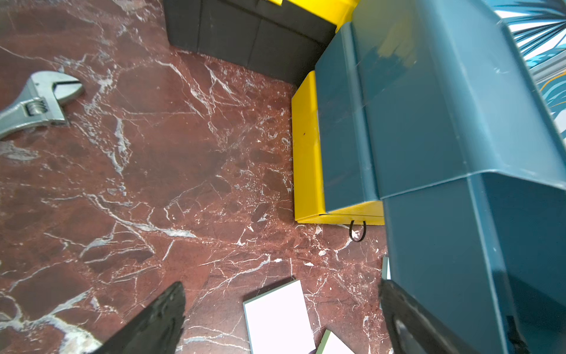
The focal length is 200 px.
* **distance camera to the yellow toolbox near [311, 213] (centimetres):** 25.0
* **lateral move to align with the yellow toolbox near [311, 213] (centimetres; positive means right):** 3.7
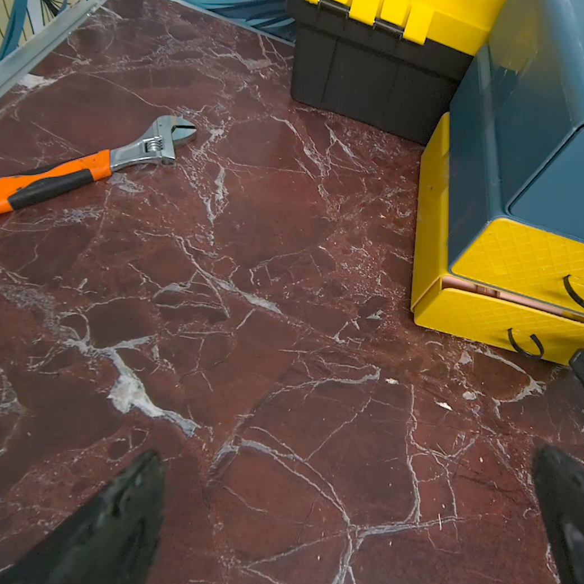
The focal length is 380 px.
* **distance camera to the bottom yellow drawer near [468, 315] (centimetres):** 32.2
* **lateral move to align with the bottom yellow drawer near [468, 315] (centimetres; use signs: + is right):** 10.2
